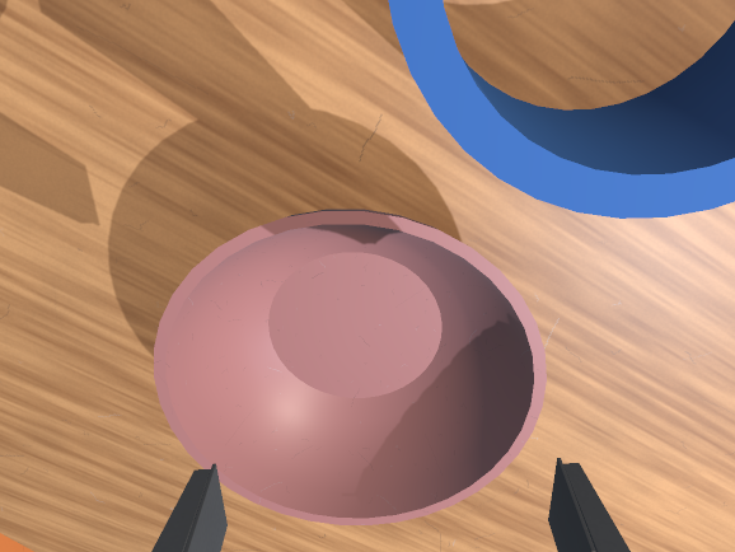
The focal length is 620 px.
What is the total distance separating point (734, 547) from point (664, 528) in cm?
2.9

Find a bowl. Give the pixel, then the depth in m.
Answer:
(350, 368), 0.184 m

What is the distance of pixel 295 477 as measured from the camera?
179 mm

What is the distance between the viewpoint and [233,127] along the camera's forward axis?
155 millimetres

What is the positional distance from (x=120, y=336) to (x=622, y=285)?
0.148 meters

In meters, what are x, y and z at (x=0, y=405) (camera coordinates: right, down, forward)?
(-0.119, 0.042, 0.200)

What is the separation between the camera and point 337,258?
0.167m

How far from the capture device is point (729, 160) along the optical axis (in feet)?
0.347

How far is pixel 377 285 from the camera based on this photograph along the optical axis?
170mm

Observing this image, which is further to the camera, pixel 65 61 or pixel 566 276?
pixel 566 276

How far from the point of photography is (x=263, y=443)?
0.179 meters

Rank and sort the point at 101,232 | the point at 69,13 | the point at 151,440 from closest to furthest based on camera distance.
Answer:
the point at 69,13
the point at 101,232
the point at 151,440

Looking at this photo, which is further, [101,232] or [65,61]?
[101,232]

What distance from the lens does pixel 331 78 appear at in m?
0.148

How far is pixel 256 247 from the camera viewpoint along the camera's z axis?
14.7 cm

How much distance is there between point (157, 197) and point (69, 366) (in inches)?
2.65

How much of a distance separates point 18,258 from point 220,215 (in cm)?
6.0

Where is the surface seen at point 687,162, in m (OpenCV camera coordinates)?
(0.057, -0.020, 0.110)
